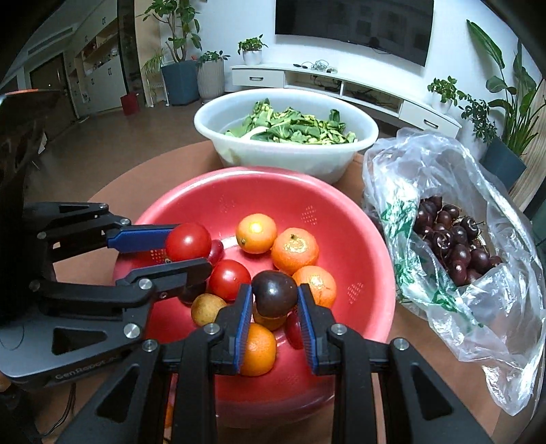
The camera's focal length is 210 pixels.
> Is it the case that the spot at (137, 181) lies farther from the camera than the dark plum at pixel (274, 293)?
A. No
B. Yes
B
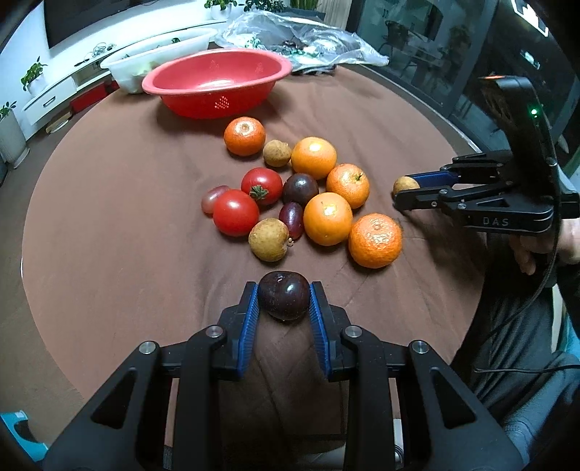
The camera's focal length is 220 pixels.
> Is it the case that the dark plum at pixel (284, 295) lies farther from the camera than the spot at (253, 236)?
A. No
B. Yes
A
